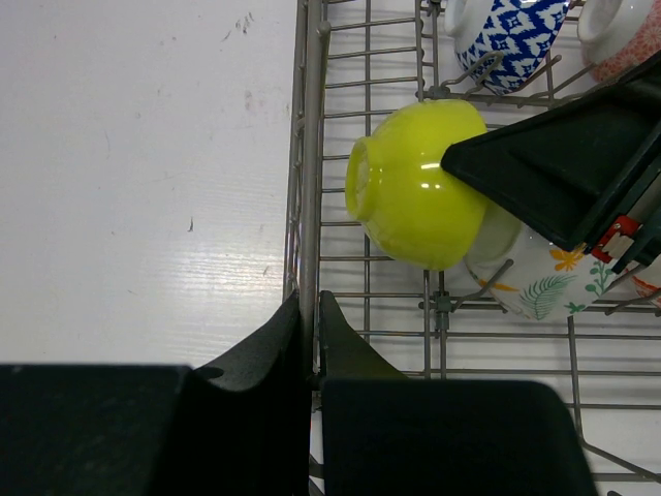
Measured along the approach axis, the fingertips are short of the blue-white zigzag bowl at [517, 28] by 0.214 m.
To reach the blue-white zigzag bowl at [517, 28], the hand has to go right.
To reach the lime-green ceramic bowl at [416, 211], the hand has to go right.
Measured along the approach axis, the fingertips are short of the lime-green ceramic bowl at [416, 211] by 0.079 m.
